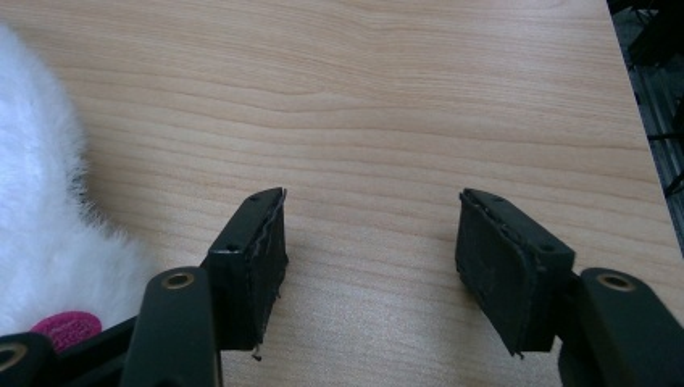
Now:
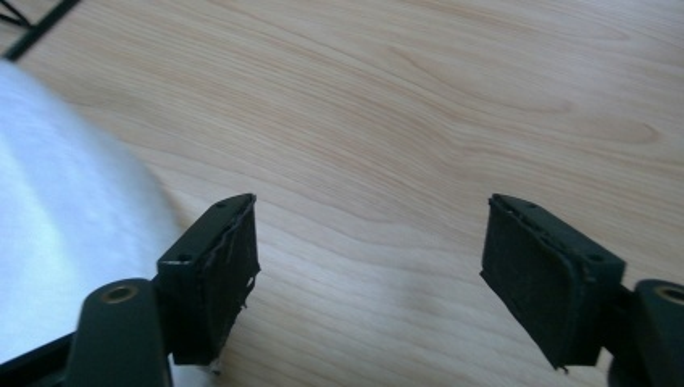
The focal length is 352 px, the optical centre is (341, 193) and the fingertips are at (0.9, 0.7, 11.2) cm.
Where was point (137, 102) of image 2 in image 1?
[40, 32]
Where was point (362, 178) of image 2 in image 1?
[280, 62]
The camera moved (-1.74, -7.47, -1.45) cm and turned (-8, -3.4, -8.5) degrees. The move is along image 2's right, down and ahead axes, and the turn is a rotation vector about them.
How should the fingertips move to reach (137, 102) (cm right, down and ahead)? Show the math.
Same point in image 1: (40, 32)
Lens distortion: small
Corrected for the turn = (40, 32) rotated by (8, 3.4, 8.5) degrees = (82, -67)
Shift in y = -67 - 102 = -169 px
Pixels from centre = -67 - 193 = -260 px
Depth = (focal length · move down - pixels from centre · move ahead) / shift = (352 · (-7.47) - (-260) · (-1.45)) / (-169) = (-2629.44 - 377) / (-169) = -3006.44 / (-169) = 17.8 cm
Right of the camera = (x - centre x) · depth / focal length = (137 - 341) · 17.8 / 352 = -10.3 cm
Down from the camera = (y - centre y) · depth / focal length = (102 - 193) · 17.8 / 352 = -4.6 cm
From the fingertips = (right, down, depth) - fingertips = (-10.3, -4.6, 17.8) - (0.9, 0.7, 11.2) = (-11.2, -5.3, 6.6) cm
Between the fingers? no
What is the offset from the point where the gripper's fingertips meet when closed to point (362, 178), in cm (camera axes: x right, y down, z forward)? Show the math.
Same point in image 1: (280, 62)
Lens distortion: small
Corrected for the turn = (280, 62) rotated by (8, 3.4, 8.5) degrees = (323, -3)
Shift in y = -3 - 178 = -181 px
Pixels from centre = -3 - 193 = -196 px
Depth = (focal length · move down - pixels from centre · move ahead) / shift = (352 · (-7.47) - (-196) · (-1.45)) / (-181) = (-2629.44 - 284.2) / (-181) = -2913.64 / (-181) = 16.1 cm
Right of the camera = (x - centre x) · depth / focal length = (362 - 341) · 16.1 / 352 = 1.0 cm
Down from the camera = (y - centre y) · depth / focal length = (178 - 193) · 16.1 / 352 = -0.7 cm
From the fingertips = (right, down, depth) - fingertips = (1.0, -0.7, 16.1) - (0.9, 0.7, 11.2) = (0.1, -1.4, 4.9) cm
Between the fingers? no
